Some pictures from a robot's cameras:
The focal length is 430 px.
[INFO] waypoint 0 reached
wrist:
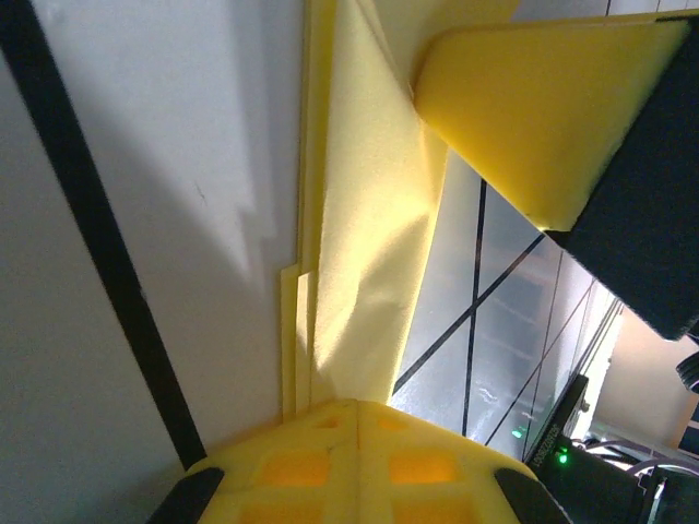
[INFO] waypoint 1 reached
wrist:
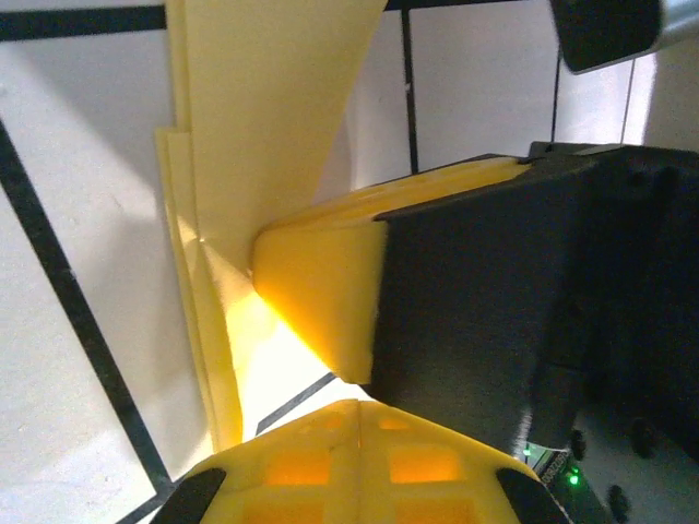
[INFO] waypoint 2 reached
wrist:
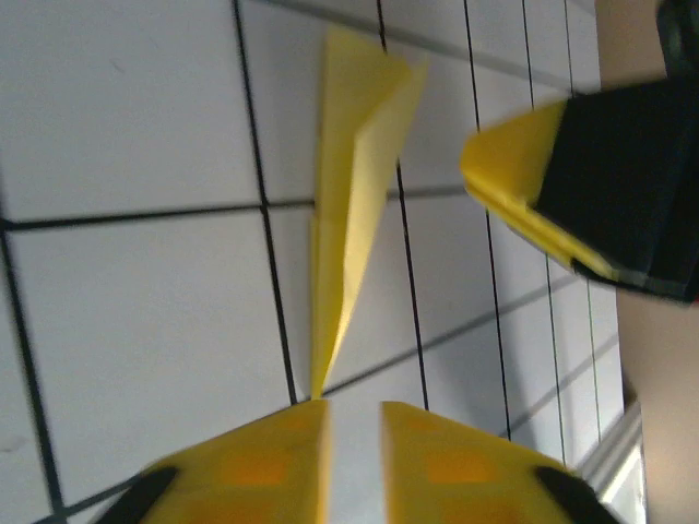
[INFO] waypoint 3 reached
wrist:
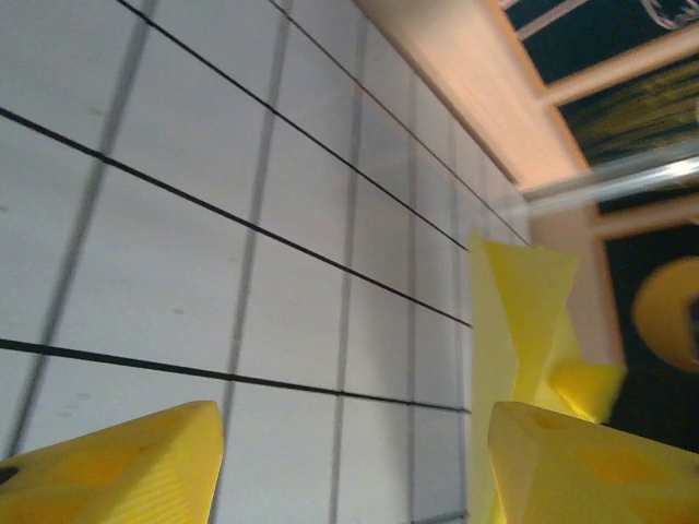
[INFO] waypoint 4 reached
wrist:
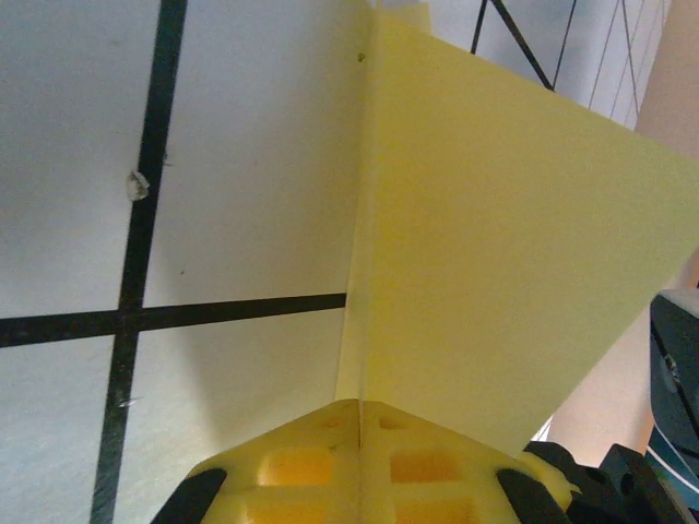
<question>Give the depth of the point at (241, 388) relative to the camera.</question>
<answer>3.6 inches</answer>
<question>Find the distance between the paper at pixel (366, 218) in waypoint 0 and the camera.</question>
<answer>3.3 inches</answer>
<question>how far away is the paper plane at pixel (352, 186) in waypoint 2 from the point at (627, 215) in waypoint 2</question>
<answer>5.5 inches</answer>
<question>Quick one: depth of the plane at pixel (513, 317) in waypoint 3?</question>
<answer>9.7 inches</answer>
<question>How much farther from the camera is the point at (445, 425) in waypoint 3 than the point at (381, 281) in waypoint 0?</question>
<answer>13.5 inches</answer>
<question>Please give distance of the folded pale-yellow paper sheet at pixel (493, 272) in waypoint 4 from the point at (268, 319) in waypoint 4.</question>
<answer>2.2 inches</answer>
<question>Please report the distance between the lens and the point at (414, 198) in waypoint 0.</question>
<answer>3.7 inches</answer>
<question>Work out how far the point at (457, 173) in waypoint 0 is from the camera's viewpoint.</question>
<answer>4.4 inches</answer>
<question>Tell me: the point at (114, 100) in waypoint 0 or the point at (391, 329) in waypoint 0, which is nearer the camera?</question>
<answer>the point at (114, 100) in waypoint 0</answer>
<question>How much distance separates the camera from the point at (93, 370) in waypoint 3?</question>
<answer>8.0 inches</answer>
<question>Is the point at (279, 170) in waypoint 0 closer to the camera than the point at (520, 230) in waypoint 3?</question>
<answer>yes</answer>
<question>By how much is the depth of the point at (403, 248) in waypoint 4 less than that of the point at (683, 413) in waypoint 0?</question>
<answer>18.9 inches</answer>
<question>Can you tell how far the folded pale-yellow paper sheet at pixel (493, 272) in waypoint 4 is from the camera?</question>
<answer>4.2 inches</answer>
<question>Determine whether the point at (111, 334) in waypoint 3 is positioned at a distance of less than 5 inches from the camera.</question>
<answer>no</answer>
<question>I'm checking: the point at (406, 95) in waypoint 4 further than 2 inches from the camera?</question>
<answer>yes</answer>
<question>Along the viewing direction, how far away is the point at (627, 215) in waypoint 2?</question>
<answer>4.8 inches</answer>
